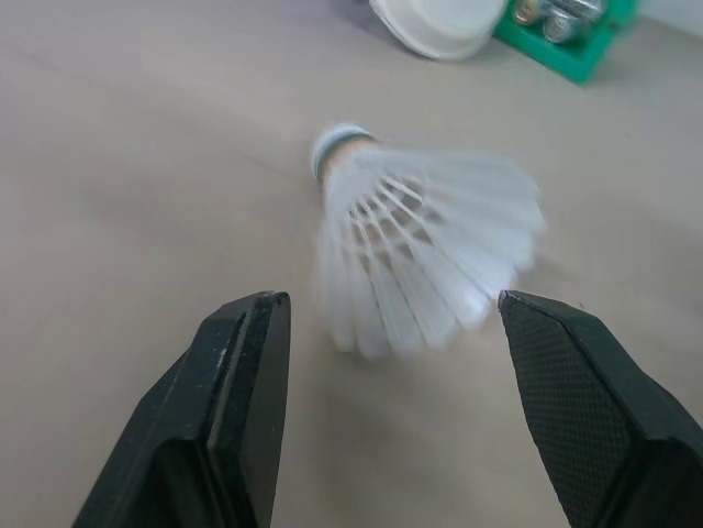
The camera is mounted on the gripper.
**Can you see whether the feathers near (424, 248) or the spot at pixel (403, 67) is farther from the camera? Answer in a sentence.**
Of the feathers near (424, 248) and the spot at pixel (403, 67), the one sitting further away is the spot at pixel (403, 67).

**The spot at pixel (398, 63) further away than the spot at pixel (615, 387)?**
yes

**Let me know how far beyond the spot at pixel (577, 448) the spot at pixel (448, 376) sits along the viewing direction. Roughly is fine. Answer in a sentence.**
The camera's distance to the spot at pixel (448, 376) is greater than its distance to the spot at pixel (577, 448) by 5 centimeters.

